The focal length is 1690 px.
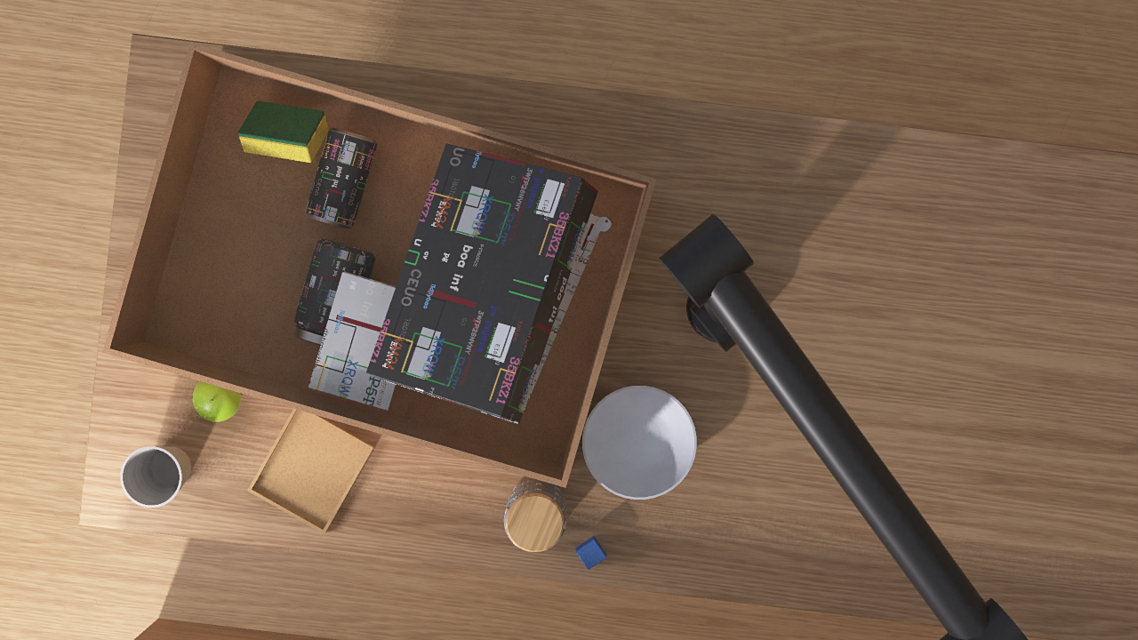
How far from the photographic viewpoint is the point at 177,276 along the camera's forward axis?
2267mm

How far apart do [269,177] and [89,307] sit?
2.490ft

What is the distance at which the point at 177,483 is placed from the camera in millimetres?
2276

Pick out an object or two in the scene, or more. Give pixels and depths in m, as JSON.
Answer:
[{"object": "tray", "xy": [310, 468], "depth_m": 2.276}]

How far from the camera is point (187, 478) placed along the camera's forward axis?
7.400 ft

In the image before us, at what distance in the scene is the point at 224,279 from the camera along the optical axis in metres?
2.267

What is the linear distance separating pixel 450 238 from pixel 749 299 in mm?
411

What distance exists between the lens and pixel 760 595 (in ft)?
7.496

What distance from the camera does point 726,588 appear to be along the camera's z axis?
2.284 m

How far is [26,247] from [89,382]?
0.252 metres

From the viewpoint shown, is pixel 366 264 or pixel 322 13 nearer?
pixel 366 264

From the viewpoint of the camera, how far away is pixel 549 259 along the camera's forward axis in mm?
2014

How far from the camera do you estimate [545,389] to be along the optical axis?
2.272 metres

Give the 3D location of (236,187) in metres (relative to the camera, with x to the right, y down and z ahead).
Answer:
(-0.445, -0.178, 2.263)

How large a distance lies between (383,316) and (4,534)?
1.118m

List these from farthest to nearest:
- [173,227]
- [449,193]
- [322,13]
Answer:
1. [322,13]
2. [173,227]
3. [449,193]

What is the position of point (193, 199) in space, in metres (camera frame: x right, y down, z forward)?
(-0.502, -0.161, 2.263)
